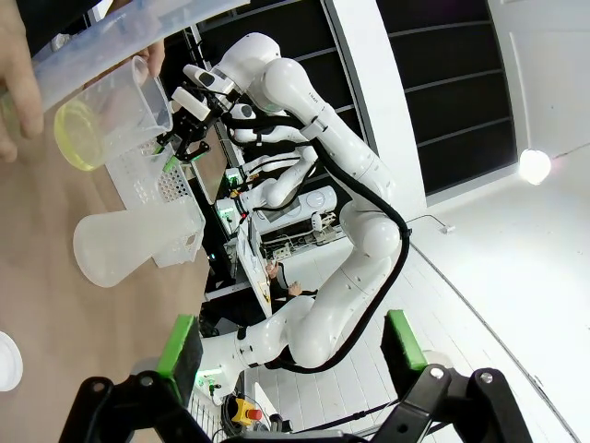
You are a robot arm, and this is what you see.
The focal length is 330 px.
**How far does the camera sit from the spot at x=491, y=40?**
4.04 m

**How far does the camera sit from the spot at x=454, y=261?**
3.81 m

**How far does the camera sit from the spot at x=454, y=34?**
3.98 m

